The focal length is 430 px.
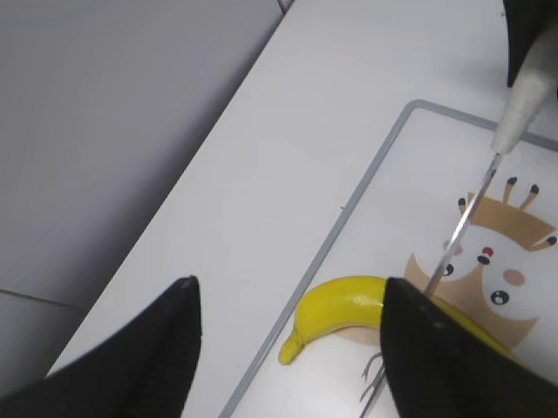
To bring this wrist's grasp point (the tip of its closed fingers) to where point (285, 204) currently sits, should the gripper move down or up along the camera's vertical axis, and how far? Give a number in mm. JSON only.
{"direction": "up", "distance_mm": 26}

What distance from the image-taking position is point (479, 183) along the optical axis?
0.330 meters

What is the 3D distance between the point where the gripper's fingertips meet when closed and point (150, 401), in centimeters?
4.7

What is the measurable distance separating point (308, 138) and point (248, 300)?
0.155m

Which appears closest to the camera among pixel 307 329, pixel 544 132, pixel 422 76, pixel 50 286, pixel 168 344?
pixel 168 344

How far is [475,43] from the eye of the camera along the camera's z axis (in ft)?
1.236

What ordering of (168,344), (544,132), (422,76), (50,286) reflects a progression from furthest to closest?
(50,286) → (422,76) → (544,132) → (168,344)

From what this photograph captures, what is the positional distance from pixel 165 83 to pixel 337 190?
0.735 ft

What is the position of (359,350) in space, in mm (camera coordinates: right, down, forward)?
(57, 112, 314)

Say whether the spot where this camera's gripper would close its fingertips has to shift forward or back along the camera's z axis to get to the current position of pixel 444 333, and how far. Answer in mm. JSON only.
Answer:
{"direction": "back", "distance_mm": 33}

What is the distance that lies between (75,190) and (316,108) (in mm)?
246

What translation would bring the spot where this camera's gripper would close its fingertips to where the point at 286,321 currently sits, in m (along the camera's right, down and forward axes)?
(0.001, 0.067, 0.221)

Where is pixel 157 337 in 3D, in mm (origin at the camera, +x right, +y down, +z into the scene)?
(-25, 28, 87)

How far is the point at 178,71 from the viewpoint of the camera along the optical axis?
463 millimetres

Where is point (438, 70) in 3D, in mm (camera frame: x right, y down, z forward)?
(138, -111, 379)

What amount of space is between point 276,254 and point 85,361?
290 mm

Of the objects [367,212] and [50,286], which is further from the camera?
[50,286]

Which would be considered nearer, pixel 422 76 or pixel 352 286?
pixel 352 286

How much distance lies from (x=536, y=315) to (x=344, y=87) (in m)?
0.244

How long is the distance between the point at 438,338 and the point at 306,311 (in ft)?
0.734

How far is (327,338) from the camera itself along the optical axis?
0.325 metres

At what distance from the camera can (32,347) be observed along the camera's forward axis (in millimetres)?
448

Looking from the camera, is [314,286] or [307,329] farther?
[314,286]

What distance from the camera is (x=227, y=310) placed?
36.2 cm

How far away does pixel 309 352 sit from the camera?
0.325 m

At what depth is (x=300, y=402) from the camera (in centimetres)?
31.5

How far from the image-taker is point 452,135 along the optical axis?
35.1 centimetres
